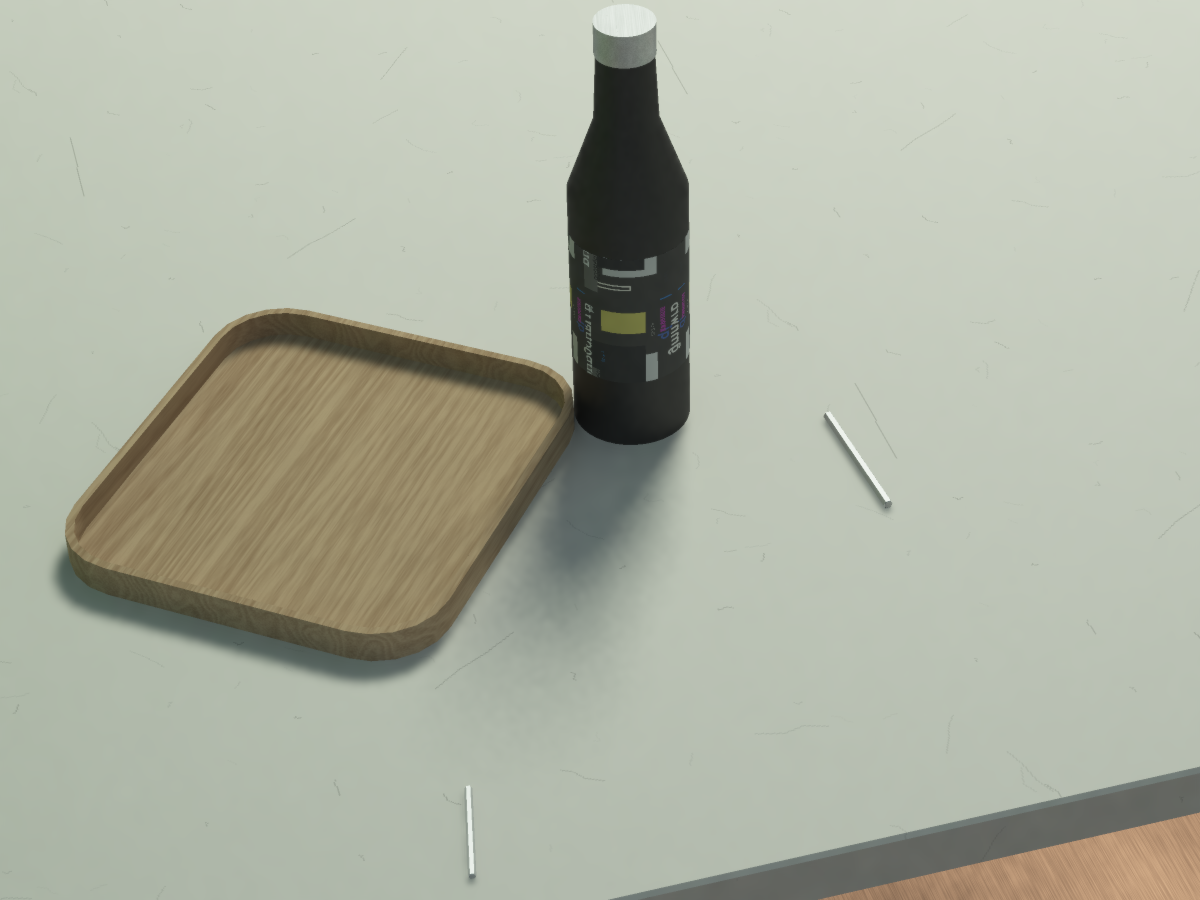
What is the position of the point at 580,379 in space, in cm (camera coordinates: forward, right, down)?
(148.2, -1.0, -3.6)

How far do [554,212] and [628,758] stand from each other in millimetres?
438

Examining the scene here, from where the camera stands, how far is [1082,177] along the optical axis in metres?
1.671

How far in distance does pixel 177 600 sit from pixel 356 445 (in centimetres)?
14.5

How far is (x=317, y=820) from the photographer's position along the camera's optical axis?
1.290 meters

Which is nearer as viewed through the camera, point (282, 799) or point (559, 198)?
point (282, 799)

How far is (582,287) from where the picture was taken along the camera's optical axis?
1442mm

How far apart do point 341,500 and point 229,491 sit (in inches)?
2.26

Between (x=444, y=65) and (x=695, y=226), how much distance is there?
0.231m

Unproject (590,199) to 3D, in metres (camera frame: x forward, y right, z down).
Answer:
(1.407, -0.005, -0.121)

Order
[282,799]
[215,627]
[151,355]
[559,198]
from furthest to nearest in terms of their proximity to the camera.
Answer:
[559,198] > [151,355] > [215,627] > [282,799]

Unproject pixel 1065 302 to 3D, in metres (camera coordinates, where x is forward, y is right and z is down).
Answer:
(1.577, 0.251, -0.080)

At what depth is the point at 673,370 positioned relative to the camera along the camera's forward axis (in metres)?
1.471

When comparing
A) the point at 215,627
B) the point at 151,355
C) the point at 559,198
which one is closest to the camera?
the point at 215,627

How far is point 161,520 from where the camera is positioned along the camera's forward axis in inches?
56.99

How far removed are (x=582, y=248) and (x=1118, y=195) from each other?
38.2 cm

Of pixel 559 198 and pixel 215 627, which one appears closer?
pixel 215 627

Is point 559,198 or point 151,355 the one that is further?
point 559,198

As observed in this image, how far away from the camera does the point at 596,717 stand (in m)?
1.336

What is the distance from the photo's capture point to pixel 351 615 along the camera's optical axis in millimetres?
1390

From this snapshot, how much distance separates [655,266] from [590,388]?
8.6cm

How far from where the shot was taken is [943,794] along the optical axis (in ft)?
4.244

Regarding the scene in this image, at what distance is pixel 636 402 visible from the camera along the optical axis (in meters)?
1.473
